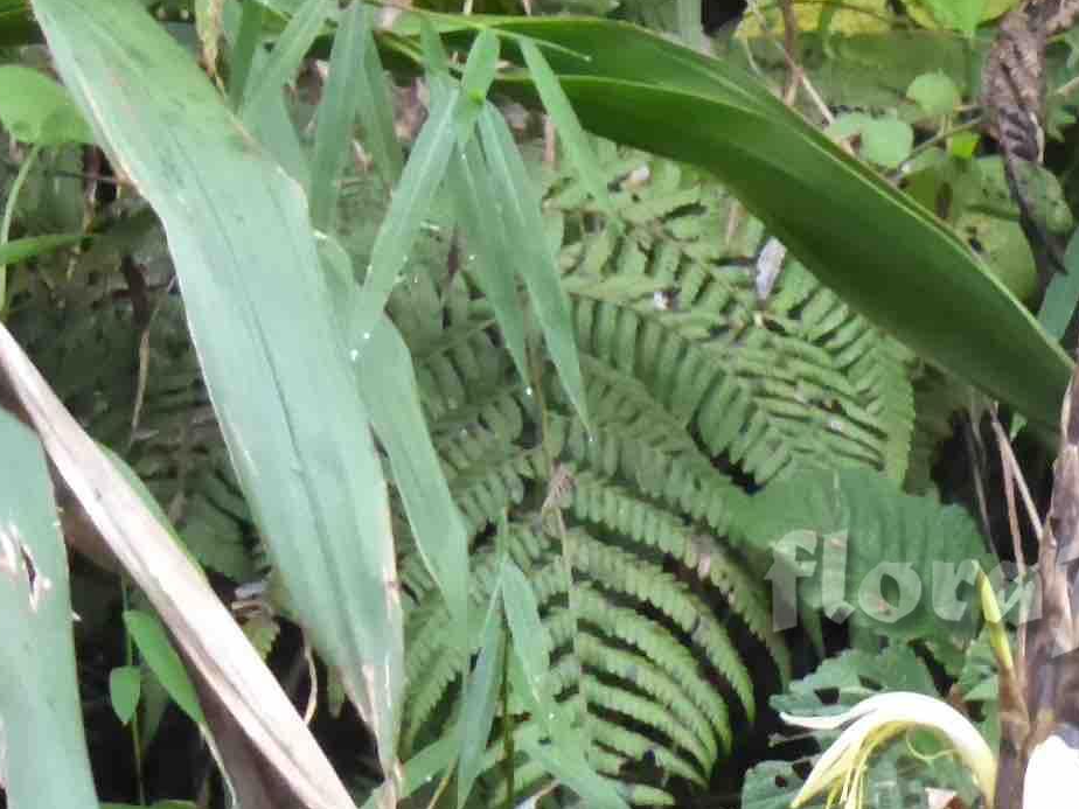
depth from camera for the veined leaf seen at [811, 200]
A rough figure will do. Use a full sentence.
Relative to the camera, the veined leaf seen at [811, 200] sits at a depth of 47 inches.

